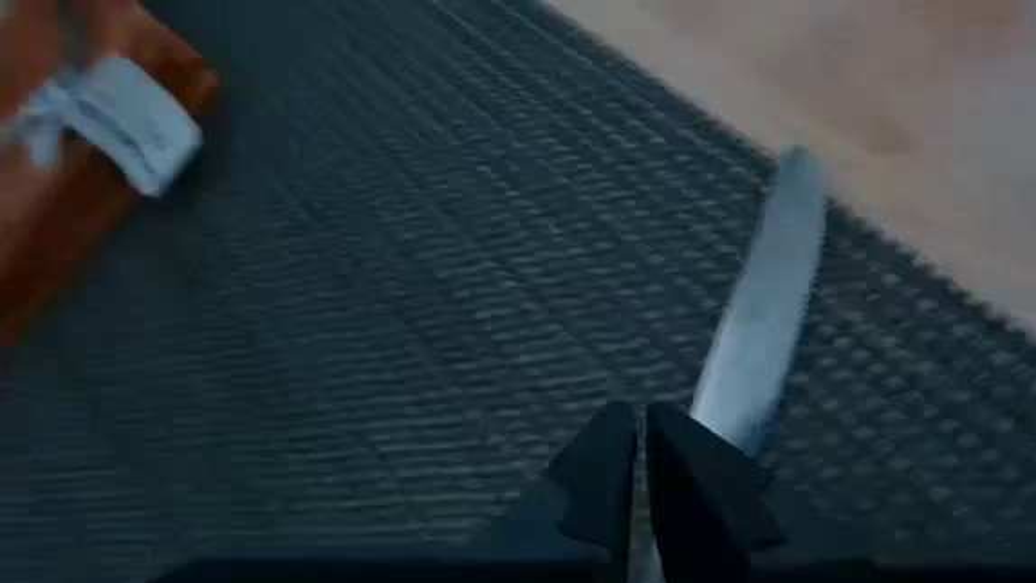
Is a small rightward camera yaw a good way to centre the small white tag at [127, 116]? no
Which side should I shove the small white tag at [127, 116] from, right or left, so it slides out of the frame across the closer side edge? right
